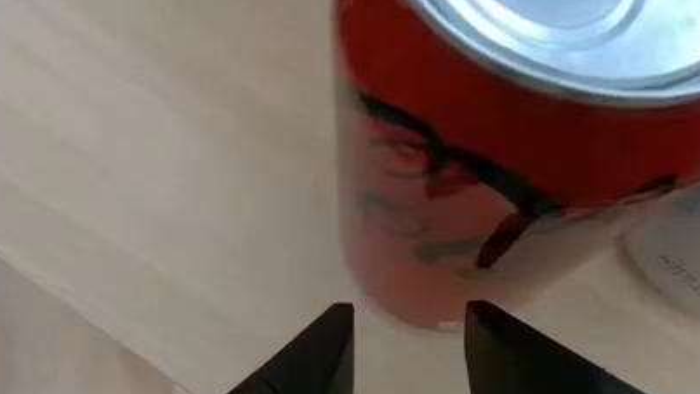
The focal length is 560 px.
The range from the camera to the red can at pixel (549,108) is 0.069 m.
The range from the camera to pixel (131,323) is 0.175 m.
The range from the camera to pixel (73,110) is 0.203 m.
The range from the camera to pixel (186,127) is 0.201 m.
